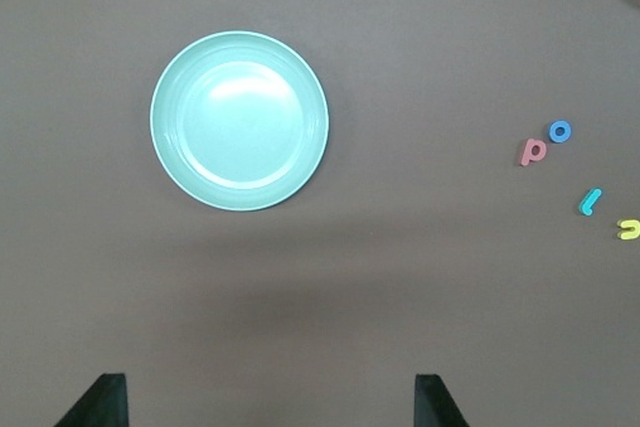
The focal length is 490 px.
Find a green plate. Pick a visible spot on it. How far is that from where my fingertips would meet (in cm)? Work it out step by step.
Where the fingertips would meet: pixel (271, 384), depth ≈ 16.4 cm
Green plate: pixel (238, 108), depth ≈ 55.6 cm
Ahead = object depth - fingertip depth = 55.6 - 16.4 = 39.2 cm
Right of the fingertips ≈ -6.2 cm
Down from the fingertips ≈ -16.5 cm
Straight-line distance = √(ahead² + right² + down²) = √(39.2² + (-6.2)² + (-16.5)²) = 43.0 cm
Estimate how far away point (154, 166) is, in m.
0.572
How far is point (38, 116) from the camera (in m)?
0.563
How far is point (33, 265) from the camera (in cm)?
59.2
